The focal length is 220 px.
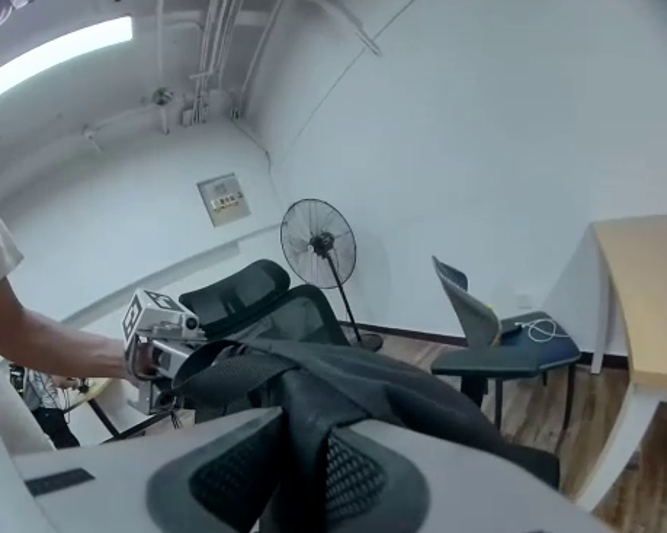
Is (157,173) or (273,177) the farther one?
(273,177)

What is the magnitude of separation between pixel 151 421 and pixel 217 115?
3750 mm

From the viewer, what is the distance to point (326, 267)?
2.037 m

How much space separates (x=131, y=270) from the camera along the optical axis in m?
1.626

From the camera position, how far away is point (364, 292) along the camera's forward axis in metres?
2.213

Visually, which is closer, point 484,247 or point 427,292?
point 484,247

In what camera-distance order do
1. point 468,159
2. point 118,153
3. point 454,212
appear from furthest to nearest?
point 118,153
point 454,212
point 468,159

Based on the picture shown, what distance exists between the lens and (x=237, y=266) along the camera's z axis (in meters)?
2.324

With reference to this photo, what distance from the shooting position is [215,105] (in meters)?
2.128

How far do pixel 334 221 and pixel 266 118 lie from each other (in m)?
1.656

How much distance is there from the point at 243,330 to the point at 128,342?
1.332 ft

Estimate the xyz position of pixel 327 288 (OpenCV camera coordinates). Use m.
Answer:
(-0.053, 0.207, 2.092)

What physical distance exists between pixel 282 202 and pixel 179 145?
1.427 meters

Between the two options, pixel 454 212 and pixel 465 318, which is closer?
pixel 465 318

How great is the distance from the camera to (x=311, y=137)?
1.928 m

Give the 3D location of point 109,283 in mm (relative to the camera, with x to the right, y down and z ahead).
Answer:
(-2164, 86, 1476)

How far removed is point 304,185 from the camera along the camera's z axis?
2.283 metres

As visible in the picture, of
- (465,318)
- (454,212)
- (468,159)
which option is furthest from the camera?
(454,212)

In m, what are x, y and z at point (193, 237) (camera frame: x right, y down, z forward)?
(-1.458, -0.351, 2.041)

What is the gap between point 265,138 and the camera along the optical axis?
2.479 metres

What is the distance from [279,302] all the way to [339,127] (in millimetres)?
1602

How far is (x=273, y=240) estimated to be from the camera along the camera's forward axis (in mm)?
2593

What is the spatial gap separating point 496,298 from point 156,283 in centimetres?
288.1
